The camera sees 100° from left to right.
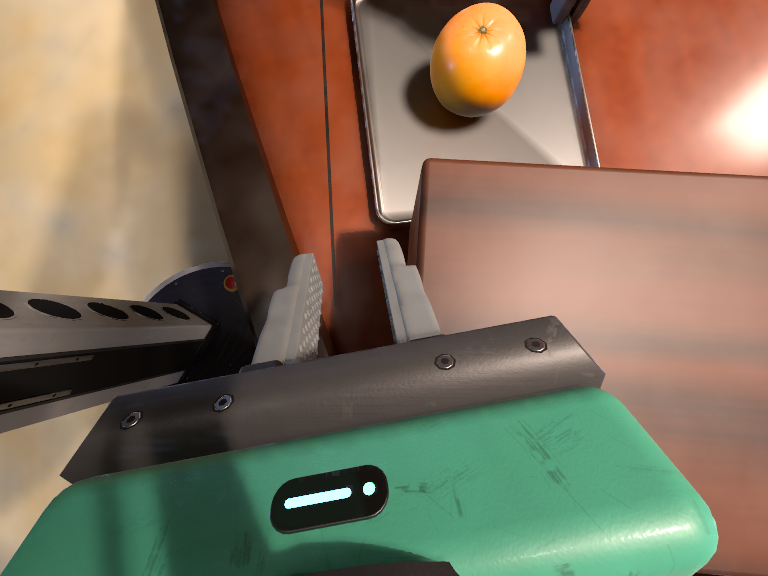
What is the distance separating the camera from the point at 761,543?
0.144 m

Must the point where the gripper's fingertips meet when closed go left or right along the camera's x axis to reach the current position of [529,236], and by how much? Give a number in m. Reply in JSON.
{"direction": "right", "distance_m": 0.090}

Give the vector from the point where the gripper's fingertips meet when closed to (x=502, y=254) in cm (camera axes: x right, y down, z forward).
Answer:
(7.7, -0.4, -0.3)

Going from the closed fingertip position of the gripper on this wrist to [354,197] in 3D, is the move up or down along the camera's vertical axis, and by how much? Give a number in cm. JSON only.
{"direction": "up", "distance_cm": 7.2}

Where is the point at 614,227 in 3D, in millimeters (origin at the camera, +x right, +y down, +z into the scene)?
(114, -30, 160)

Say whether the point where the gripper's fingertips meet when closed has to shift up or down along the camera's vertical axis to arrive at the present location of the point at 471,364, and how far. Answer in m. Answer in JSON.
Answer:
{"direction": "down", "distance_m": 0.029}

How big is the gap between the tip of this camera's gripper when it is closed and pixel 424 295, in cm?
6.0

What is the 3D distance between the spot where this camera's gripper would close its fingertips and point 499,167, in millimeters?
91

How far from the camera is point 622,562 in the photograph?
4.3 centimetres

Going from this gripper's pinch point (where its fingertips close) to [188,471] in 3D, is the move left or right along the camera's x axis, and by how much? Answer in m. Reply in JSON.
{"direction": "left", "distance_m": 0.018}

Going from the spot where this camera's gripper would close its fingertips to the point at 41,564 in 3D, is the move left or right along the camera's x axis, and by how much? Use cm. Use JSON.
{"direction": "left", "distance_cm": 3.6}

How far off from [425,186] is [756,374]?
0.180 m

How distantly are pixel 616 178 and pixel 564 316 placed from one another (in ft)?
0.247

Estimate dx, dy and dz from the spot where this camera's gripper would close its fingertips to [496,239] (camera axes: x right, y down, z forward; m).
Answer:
(0.074, -0.012, -0.002)

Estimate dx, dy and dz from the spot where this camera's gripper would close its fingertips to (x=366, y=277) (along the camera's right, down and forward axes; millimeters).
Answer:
(2, 3, 129)

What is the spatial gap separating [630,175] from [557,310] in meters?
0.079

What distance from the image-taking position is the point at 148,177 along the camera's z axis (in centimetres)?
122.0

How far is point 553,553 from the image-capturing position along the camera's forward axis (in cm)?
4.3

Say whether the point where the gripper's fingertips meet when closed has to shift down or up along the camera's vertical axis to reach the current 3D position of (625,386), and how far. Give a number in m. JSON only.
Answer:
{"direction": "down", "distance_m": 0.059}

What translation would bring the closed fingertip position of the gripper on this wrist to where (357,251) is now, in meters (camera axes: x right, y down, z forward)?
(-0.006, -0.021, 0.131)
